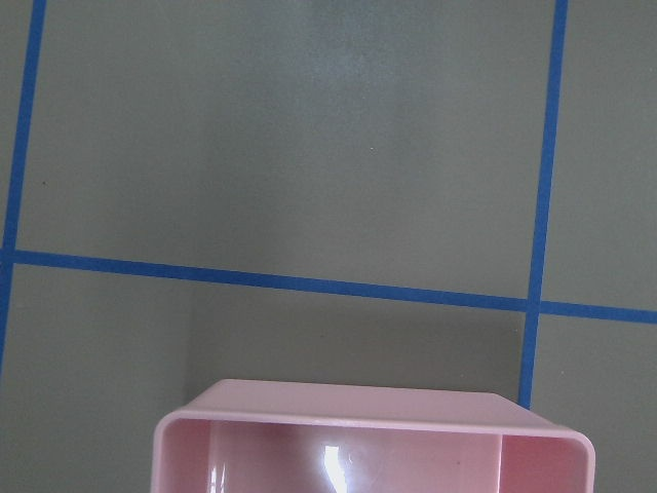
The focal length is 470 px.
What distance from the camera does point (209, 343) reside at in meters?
0.363

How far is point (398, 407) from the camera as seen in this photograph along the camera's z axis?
0.301 meters

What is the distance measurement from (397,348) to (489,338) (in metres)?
0.072

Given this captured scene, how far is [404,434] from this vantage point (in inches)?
14.32

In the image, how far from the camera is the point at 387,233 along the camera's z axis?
0.368 meters

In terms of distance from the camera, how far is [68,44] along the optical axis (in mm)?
362

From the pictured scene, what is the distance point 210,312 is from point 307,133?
157 millimetres

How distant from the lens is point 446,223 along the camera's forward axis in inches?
14.53

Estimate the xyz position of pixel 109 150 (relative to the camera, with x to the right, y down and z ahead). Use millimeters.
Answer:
(-168, -72, 362)

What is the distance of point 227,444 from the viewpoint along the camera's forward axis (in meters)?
0.359

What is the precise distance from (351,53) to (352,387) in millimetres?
256

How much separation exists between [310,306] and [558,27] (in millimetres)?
294

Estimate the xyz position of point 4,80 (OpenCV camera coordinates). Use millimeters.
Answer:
(-248, -125, 360)

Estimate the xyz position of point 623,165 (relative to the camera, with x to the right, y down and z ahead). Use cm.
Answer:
(23.2, -6.2, 37.4)

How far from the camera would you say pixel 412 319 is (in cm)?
36.7

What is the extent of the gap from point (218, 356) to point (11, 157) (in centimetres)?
21.8

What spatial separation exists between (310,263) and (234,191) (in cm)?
8.0

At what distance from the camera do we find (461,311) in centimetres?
36.9
